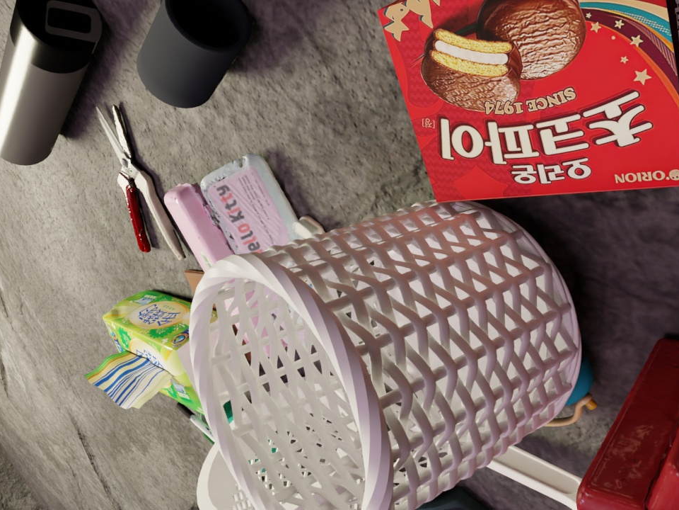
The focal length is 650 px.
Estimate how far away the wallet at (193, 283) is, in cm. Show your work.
Edges: (196, 269), (248, 361)
True span across the view ≈ 12.7 cm
Apparent span = √((248 − 196)² + (361 − 269)²) = 106 px
Depth = focal length × true span / apparent span = 650 × 12.7 / 106 = 77.9 cm
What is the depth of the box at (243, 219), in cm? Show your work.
Edges: (201, 267), (312, 219)
True span across the view ≈ 12.2 cm
Apparent span = √((312 − 201)² + (267 − 219)²) = 121 px
Depth = focal length × true span / apparent span = 650 × 12.2 / 121 = 65.5 cm
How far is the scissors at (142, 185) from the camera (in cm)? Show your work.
Edges: (112, 105), (181, 260)
True span across the view ≈ 19.9 cm
Apparent span = √((181 − 112)² + (260 − 105)²) = 170 px
Depth = focal length × true span / apparent span = 650 × 19.9 / 170 = 76.1 cm
